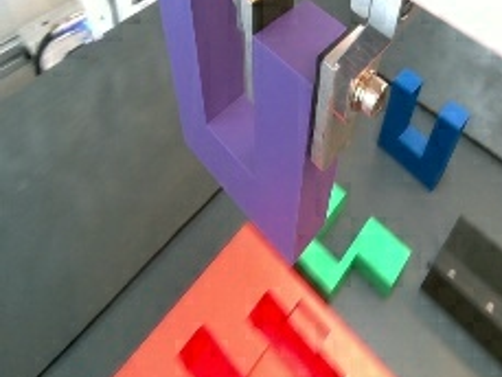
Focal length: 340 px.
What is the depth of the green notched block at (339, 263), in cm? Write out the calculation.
Actual size ~ 10.5 cm
Opposite edges: (318, 288), (378, 221)
Size in pixels = sqrt((378 - 318)**2 + (288 - 221)**2) = 90 px
Depth = focal length * actual size / size in pixels = 340 * 10.5 / 90 = 39.7 cm
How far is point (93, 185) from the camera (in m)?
0.405
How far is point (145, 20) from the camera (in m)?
0.432
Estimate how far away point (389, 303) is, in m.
0.427
